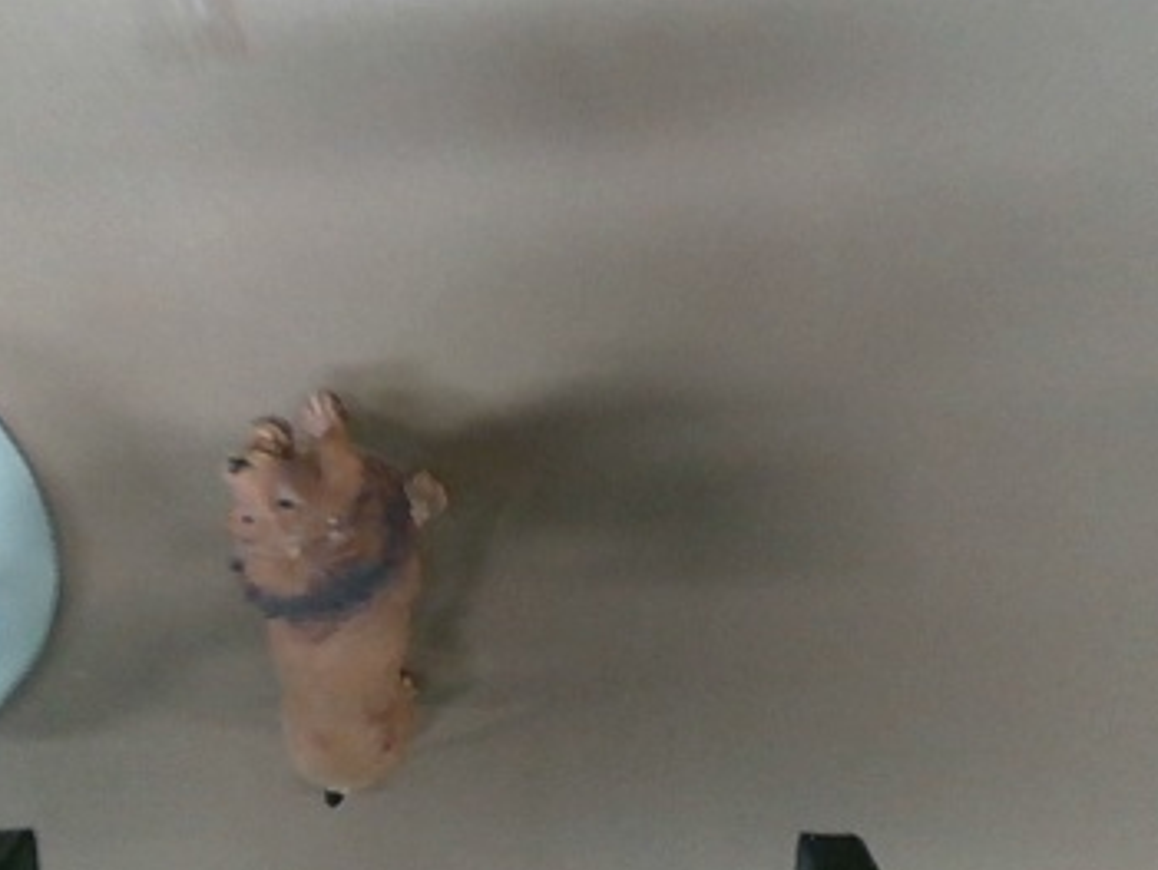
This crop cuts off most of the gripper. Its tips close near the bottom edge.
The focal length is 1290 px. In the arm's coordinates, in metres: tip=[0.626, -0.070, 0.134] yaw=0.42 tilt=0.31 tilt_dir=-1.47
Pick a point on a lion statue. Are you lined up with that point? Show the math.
Lion statue: at (332, 630)
Spot straight below the gripper: (516, 424)
Offset right in the image ≈ -0.030 m
Offset up in the image ≈ -0.016 m
Image right, in the arm's axes = (cos(yaw), sin(yaw)) = (cos(0.42), sin(0.42)) = (0.913, 0.408)
Image up, in the arm's axes = (-sin(yaw), cos(yaw)) = (-0.408, 0.913)
Move = offset right · image right + offset up · image up = -0.030 · (0.913, 0.408) + (-0.016) · (-0.408, 0.913) = (-0.021, -0.027) m
Target = tip + move = (0.626, -0.070) + (-0.021, -0.027) = (0.605, -0.097) m
Distance to move = √((-0.021)² + (-0.027)²) = 0.034 m
Lined up (within 0.02 m)? 0.034 ≥ 0.02, so no
